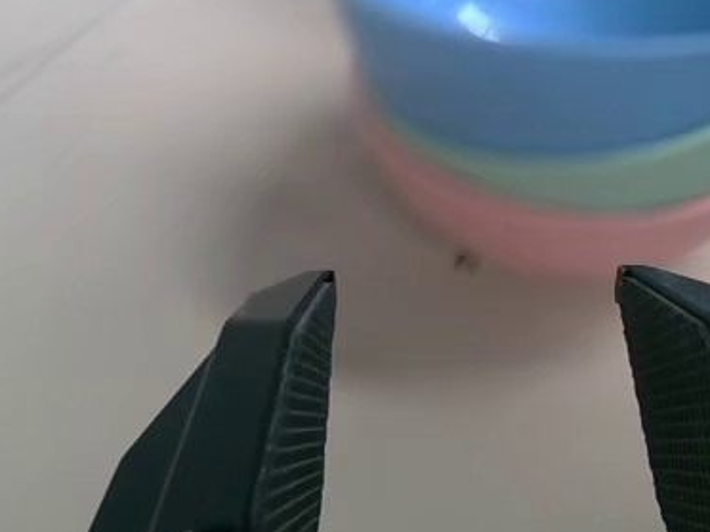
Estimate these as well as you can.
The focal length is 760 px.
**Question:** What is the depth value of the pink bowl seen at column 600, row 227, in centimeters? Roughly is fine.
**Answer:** Roughly 18 cm from the viewpoint.

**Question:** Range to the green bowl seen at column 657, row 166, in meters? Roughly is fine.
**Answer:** Approximately 0.17 m.

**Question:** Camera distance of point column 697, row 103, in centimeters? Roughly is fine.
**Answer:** I'd say 16 cm.

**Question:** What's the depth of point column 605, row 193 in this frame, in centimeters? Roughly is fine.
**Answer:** About 17 cm.

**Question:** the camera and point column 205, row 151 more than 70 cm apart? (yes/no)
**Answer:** No.

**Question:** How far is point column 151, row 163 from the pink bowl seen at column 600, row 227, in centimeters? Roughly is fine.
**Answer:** Close to 16 cm.

